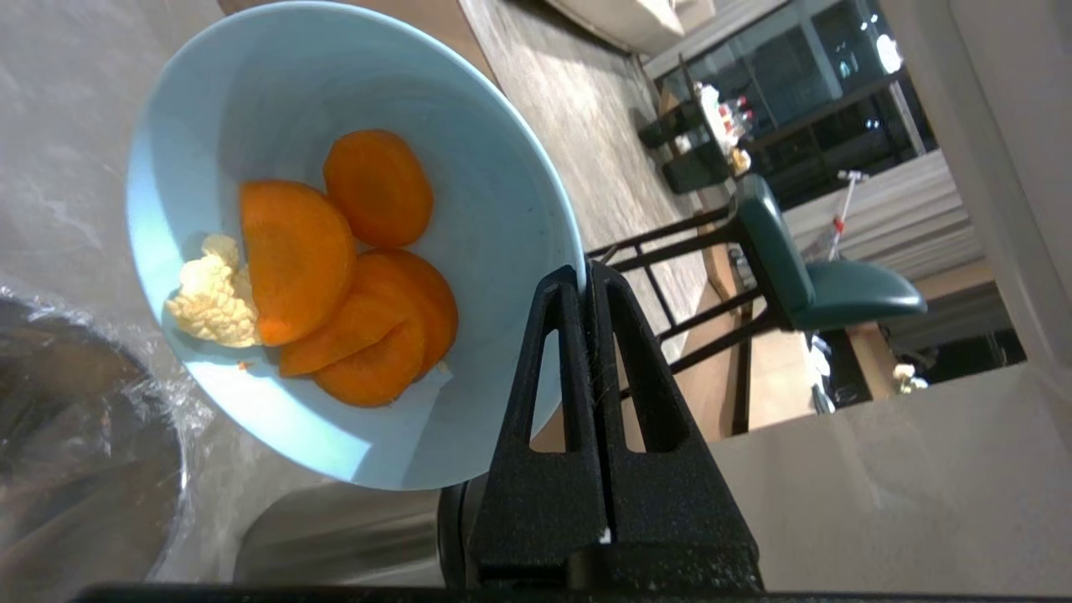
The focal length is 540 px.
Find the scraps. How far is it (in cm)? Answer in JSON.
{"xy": [335, 268], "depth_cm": 14.9}
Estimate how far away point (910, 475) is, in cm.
53.4
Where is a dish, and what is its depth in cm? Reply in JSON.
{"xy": [252, 93], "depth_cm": 13.5}
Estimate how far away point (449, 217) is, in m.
0.166
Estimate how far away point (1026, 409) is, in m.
0.524
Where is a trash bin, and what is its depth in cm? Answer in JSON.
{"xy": [68, 453], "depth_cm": 33.2}
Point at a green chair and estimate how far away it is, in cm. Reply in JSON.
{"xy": [821, 286], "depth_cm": 142.2}
